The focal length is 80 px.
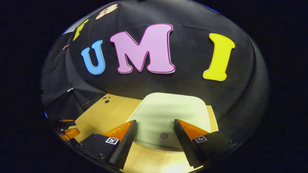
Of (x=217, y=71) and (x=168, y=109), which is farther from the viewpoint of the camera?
(x=217, y=71)

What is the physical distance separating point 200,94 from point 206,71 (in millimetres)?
190

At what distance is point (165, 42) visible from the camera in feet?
0.904

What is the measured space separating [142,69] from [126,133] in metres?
0.368

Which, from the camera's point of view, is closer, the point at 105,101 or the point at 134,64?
the point at 134,64

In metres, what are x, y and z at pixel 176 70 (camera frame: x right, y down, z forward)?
(0.110, -0.108, 0.358)

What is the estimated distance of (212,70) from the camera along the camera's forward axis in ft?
0.957

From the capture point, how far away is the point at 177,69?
0.355 meters

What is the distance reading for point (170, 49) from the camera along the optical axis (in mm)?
293

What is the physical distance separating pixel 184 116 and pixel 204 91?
12.98 inches

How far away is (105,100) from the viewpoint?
68.9 cm

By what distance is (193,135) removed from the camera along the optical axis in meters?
0.080

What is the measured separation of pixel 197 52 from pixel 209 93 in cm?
29.8

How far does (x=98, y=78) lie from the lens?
0.558m

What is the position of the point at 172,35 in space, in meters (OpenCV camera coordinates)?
(0.076, -0.259, 0.247)

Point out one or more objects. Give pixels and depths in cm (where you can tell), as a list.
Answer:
- small round button [163,135]
- closed lid [168,115]: 18.8 cm

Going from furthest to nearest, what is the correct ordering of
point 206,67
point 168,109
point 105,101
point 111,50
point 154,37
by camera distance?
point 105,101
point 111,50
point 206,67
point 154,37
point 168,109

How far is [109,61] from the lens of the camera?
410 mm
